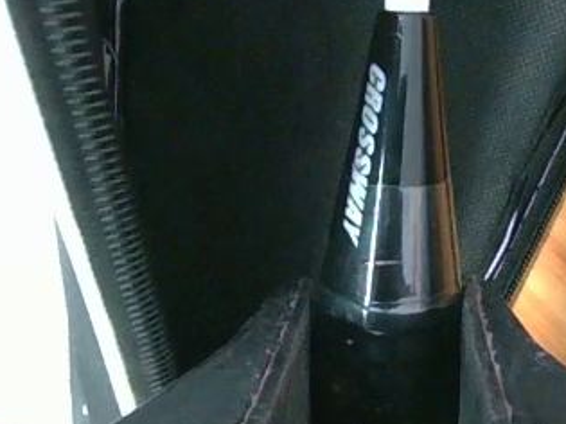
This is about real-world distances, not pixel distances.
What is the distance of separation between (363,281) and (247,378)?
0.100 feet

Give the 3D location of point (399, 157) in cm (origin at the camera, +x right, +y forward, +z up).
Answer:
(1.8, 11.4, 0.8)

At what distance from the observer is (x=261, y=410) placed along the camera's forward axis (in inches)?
3.41

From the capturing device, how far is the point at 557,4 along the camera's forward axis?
0.198 metres

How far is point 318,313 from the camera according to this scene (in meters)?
0.126

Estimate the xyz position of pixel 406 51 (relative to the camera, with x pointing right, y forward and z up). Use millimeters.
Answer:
(18, 110, 23)

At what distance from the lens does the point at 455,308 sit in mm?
122

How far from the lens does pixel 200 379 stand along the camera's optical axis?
3.76 inches

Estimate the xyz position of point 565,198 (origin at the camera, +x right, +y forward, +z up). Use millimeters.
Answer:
(78, 204, 4)

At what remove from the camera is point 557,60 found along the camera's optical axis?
20.1 centimetres

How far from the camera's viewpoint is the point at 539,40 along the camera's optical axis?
20.3 cm

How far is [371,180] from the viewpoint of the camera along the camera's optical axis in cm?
11.7

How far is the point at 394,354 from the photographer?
0.120 m
